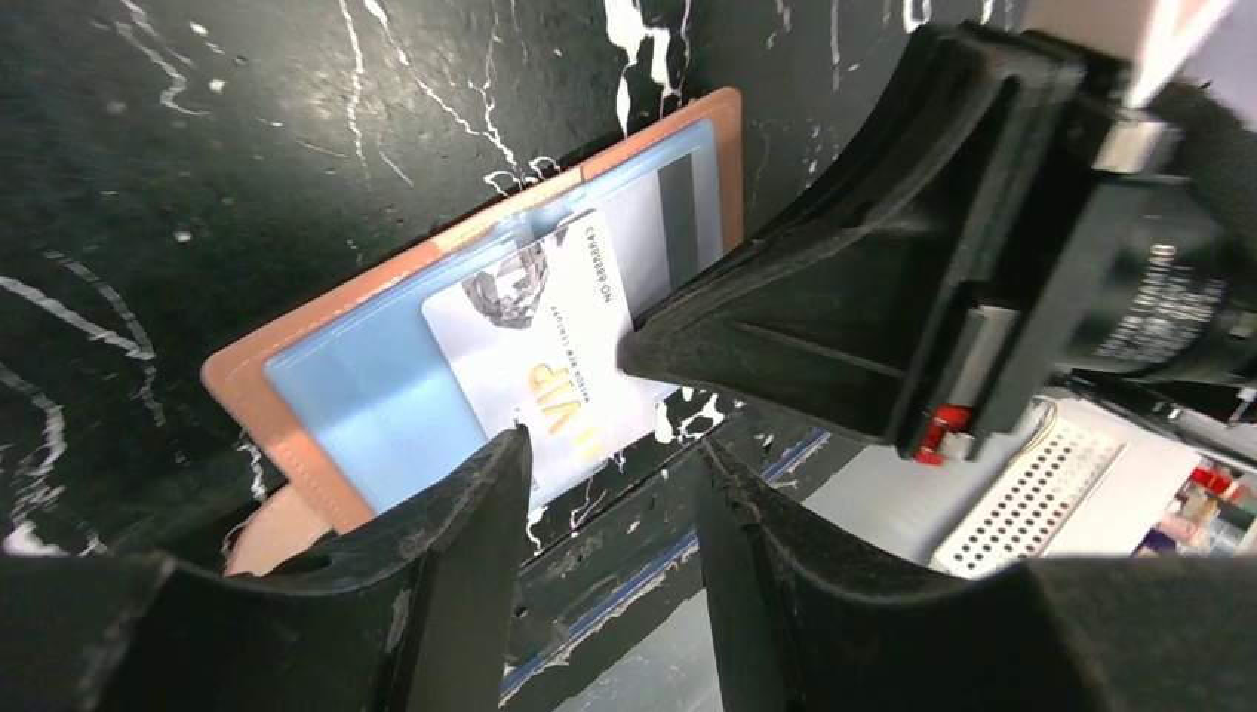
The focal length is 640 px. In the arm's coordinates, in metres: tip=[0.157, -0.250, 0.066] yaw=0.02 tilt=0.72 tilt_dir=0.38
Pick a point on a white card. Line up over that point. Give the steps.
White card: at (529, 322)
Spot straight below the gripper: (507, 352)
Offset right in the image ≈ 0.007 m
Offset up in the image ≈ 0.007 m
Image right, in the arm's axes = (cos(yaw), sin(yaw)) = (cos(0.02), sin(0.02)) = (1.000, 0.020)
Image up, in the arm's axes = (-sin(yaw), cos(yaw)) = (-0.020, 1.000)
Move = offset right × image right + offset up × image up = 0.007 × (1.000, 0.020) + 0.007 × (-0.020, 1.000) = (0.007, 0.007) m
New position = tip + move = (0.157, -0.250) + (0.007, 0.007) = (0.164, -0.243) m
Length of the move = √(0.007² + 0.007²) = 0.010 m
Already lined up (within 0.02 m)? 0.010 < 0.02, so yes
